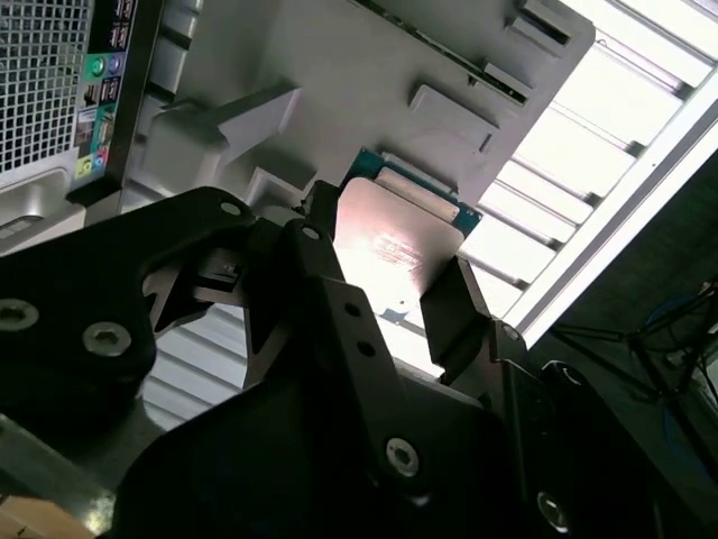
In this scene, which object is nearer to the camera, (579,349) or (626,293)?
(579,349)

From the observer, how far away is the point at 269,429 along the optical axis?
0.065m

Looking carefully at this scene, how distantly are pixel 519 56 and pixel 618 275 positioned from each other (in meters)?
1.126

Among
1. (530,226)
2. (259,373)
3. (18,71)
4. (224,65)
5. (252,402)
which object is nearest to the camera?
(252,402)

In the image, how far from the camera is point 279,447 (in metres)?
0.063

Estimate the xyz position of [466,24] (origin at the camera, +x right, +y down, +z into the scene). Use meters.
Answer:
(0.064, -0.143, 0.259)

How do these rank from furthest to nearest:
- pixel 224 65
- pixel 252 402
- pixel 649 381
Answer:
pixel 649 381 → pixel 224 65 → pixel 252 402

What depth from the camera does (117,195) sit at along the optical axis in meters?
0.330

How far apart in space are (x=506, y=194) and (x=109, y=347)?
29.1cm

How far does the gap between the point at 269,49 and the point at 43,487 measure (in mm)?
282

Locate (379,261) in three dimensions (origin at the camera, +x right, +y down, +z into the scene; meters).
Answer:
(0.008, -0.002, 0.149)

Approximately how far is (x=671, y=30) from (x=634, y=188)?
0.093m

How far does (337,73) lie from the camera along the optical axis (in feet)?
0.928

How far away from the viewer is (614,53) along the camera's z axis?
26.0 cm

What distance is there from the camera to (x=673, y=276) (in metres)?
1.174

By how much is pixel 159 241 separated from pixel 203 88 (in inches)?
9.96

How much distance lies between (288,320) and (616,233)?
298 mm

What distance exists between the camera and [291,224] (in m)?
0.110

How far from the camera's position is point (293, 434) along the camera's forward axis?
6.6cm

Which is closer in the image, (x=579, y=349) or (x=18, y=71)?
(x=18, y=71)

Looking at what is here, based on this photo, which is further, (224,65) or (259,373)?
(224,65)

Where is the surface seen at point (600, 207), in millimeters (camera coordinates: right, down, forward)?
(168, -41, 305)

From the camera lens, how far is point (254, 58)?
0.940 feet
